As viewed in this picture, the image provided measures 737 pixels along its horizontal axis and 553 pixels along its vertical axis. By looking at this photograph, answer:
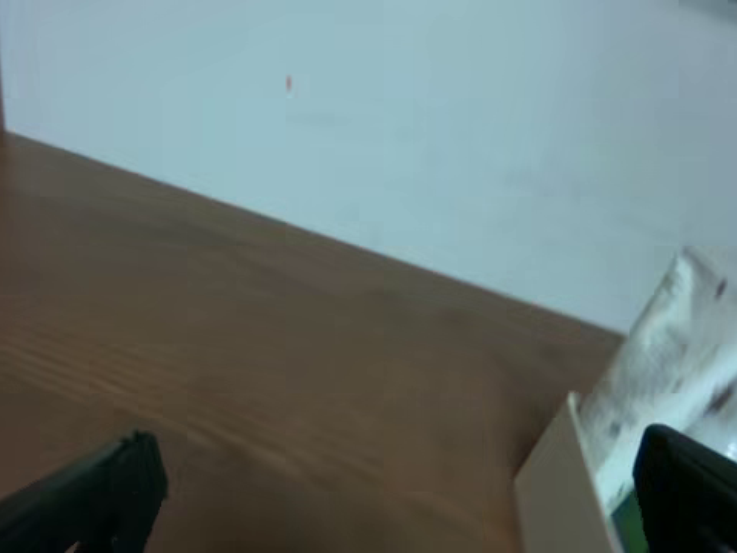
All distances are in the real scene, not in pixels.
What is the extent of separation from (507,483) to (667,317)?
0.588 feet

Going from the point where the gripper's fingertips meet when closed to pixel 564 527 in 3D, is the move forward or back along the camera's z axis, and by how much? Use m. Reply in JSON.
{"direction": "forward", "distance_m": 0.187}

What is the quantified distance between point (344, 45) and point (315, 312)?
28.7 cm

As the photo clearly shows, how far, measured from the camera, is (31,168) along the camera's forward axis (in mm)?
589

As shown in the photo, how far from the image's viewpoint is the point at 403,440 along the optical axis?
15.14 inches

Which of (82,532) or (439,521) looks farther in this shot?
(439,521)

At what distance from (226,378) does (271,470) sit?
9.0 centimetres

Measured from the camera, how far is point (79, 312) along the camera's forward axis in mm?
411

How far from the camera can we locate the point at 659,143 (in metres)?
0.516

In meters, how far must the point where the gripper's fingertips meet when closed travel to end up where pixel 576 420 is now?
0.259

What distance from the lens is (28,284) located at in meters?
0.424

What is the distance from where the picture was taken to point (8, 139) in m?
0.636

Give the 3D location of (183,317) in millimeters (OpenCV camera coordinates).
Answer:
(-161, 35, 440)

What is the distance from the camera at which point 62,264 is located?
45.6cm

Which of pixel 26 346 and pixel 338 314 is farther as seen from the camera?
pixel 338 314

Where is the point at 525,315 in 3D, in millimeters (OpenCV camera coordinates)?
(193, 48, 603)

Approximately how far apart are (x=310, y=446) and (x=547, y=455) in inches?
6.47

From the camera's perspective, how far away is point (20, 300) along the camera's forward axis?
15.99 inches

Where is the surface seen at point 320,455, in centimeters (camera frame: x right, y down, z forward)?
(-3.4, 12.6, 35.2)

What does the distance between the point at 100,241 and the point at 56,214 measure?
0.068m

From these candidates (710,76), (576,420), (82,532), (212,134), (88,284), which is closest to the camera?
(82,532)

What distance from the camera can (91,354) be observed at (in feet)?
1.241

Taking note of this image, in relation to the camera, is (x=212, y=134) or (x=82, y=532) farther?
(x=212, y=134)

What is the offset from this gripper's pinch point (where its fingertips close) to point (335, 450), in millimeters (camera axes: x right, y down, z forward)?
(-26, 91, 263)

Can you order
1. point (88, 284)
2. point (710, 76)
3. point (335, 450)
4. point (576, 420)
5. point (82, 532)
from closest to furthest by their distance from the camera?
point (82, 532), point (576, 420), point (335, 450), point (88, 284), point (710, 76)

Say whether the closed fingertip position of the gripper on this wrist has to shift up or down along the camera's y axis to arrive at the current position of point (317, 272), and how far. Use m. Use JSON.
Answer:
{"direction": "up", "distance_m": 0.038}

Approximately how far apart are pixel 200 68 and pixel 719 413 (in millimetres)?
588
